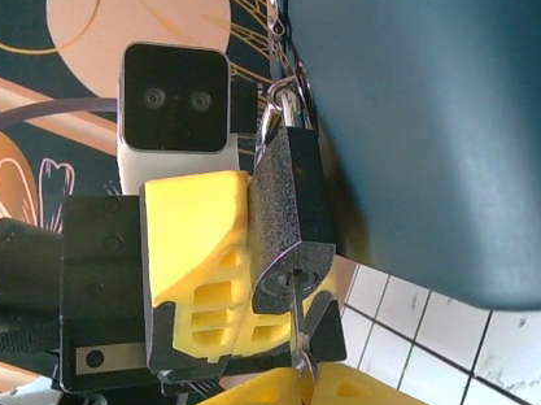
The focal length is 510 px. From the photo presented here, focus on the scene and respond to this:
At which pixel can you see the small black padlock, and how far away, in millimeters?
[295, 214], 96 millimeters

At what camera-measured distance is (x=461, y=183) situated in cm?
5.0

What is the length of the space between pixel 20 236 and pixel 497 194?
0.817ft

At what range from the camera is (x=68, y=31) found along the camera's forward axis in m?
0.705

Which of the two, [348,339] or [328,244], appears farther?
[348,339]

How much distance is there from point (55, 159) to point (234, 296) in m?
0.635

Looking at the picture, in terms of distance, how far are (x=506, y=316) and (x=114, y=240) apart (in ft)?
1.046

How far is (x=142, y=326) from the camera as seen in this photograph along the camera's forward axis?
18.3 centimetres

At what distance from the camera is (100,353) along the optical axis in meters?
0.178

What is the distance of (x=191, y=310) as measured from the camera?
13.5 centimetres

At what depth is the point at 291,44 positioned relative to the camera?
111mm

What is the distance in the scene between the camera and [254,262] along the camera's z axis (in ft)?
0.367

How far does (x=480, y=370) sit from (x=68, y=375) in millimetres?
327

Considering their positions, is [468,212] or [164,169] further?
[164,169]

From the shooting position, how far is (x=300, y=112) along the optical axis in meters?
0.110

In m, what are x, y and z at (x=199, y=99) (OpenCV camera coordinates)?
(-0.028, -0.041, 0.204)

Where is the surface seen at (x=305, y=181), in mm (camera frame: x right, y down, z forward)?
(7, -4, 98)

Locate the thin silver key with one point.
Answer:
(301, 325)

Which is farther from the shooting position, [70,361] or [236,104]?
[236,104]
